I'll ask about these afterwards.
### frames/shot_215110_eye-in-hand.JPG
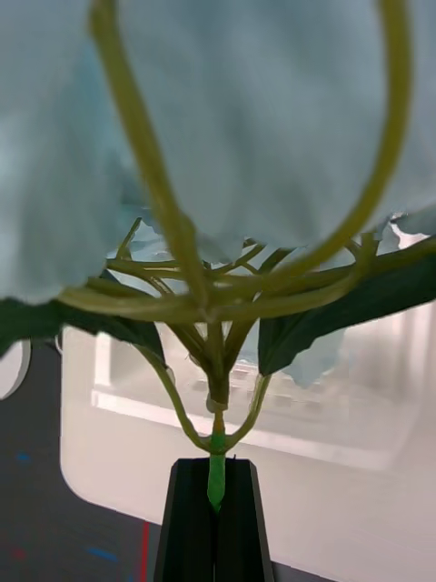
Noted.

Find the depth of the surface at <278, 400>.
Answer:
~38.4 centimetres
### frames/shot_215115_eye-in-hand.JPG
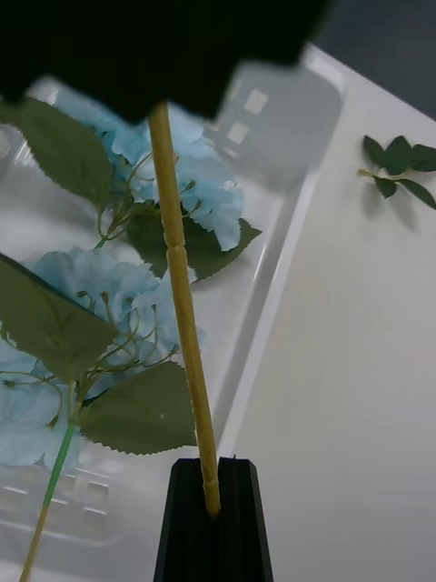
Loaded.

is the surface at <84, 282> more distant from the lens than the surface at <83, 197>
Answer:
No
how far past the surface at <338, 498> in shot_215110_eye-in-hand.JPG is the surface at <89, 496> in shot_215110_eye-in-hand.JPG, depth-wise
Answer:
~10.0 centimetres
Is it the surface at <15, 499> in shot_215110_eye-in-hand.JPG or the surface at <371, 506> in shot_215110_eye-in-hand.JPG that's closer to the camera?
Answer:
The surface at <371, 506> in shot_215110_eye-in-hand.JPG
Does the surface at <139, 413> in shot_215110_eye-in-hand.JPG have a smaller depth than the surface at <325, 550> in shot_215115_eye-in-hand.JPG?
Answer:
No
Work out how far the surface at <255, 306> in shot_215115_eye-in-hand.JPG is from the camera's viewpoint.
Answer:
~32.5 centimetres
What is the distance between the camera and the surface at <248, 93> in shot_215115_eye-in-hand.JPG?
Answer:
~29.5 centimetres
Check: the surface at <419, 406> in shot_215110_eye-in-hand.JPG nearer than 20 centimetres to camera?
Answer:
No
